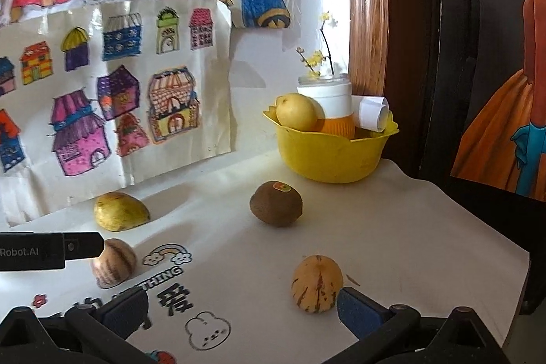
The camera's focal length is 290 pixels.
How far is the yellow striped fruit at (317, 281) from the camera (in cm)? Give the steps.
Physical span ≈ 5.3 cm
Edge pixels: (304, 311), (328, 257)
Span in the image = sqrt((328 - 304)^2 + (311 - 257)^2) = 59 px
Distance = focal length * physical span / span in the image = 290 * 5.3 / 59 = 26.1 cm
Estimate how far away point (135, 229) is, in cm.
37.6
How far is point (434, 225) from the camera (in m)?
0.351
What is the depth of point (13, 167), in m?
0.293
